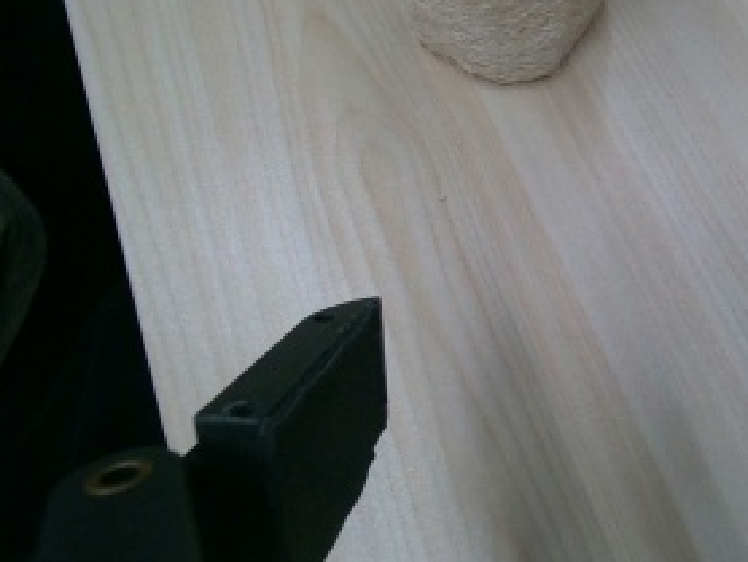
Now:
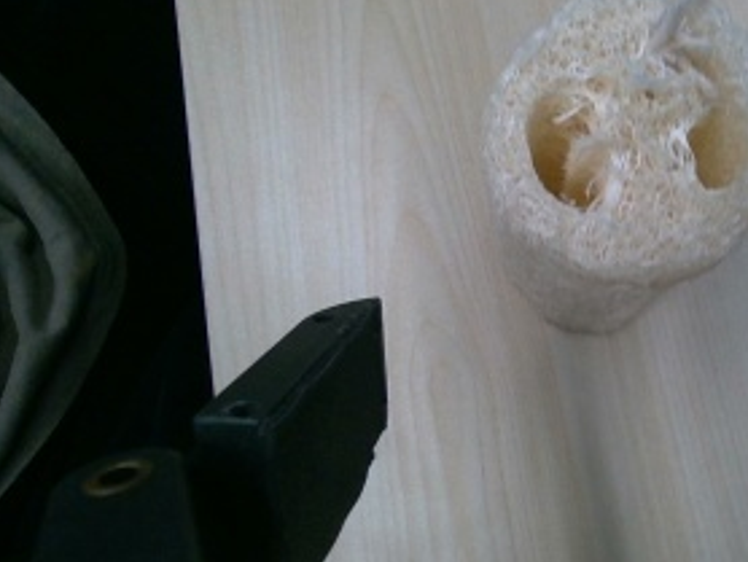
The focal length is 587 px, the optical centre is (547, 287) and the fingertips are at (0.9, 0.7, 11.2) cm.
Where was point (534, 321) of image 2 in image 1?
[463, 84]
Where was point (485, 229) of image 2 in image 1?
[395, 14]
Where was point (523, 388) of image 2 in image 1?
[465, 152]
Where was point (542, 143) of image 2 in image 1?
out of view
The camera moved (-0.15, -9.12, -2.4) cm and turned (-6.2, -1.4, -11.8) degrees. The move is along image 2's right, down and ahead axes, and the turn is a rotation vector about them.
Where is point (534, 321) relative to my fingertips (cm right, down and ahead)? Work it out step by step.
Match in image 1: (463, 84)
Lens distortion: small
Without the rotation = (463, 84) rotated by (6.2, 1.4, 11.8) degrees = (526, -1)
Parallax in y = -1 - 321 = -322 px
Pixels from centre = -1 - 287 = -288 px
Depth = (focal length * move down - pixels from centre * move ahead) / parallax = (587 * (-9.12) - (-288) * (-2.4)) / (-322) = (-5353.44 - 691.2) / (-322) = -6044.64 / (-322) = 18.8 cm
Right of the camera = (x - centre x) * depth / focal length = (534 - 547) * 18.8 / 587 = -0.4 cm
Down from the camera = (y - centre y) * depth / focal length = (321 - 287) * 18.8 / 587 = 1.1 cm
From the fingertips = (right, down, depth) - fingertips = (-0.4, 1.1, 18.8) - (0.9, 0.7, 11.2) = (-1.3, 0.4, 7.6) cm
Would closing now pinch that exact spot? no
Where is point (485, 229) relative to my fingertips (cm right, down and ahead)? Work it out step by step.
Match in image 1: (395, 14)
Lens distortion: small
Without the rotation = (395, 14) rotated by (6.2, 1.4, 11.8) degrees = (470, -92)
Parallax in y = -92 - 229 = -321 px
Pixels from centre = -92 - 287 = -379 px
Depth = (focal length * move down - pixels from centre * move ahead) / parallax = (587 * (-9.12) - (-379) * (-2.4)) / (-321) = (-5353.44 - 909.6) / (-321) = -6263.04 / (-321) = 19.5 cm
Right of the camera = (x - centre x) * depth / focal length = (485 - 547) * 19.5 / 587 = -2.1 cm
Down from the camera = (y - centre y) * depth / focal length = (229 - 287) * 19.5 / 587 = -1.9 cm
From the fingertips = (right, down, depth) - fingertips = (-2.1, -1.9, 19.5) - (0.9, 0.7, 11.2) = (-3.0, -2.6, 8.3) cm
Would closing now pinch that exact spot? no
